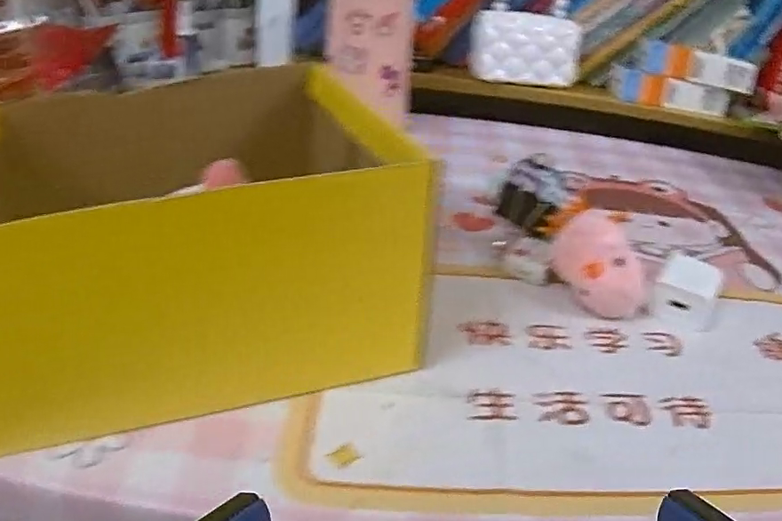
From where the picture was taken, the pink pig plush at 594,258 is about 40.5 cm away.
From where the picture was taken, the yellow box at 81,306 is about 24.3 cm away.
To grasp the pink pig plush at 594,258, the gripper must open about 4.5 cm.
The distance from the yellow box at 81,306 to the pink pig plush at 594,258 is 29.1 cm.
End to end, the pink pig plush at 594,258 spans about 7.3 cm.
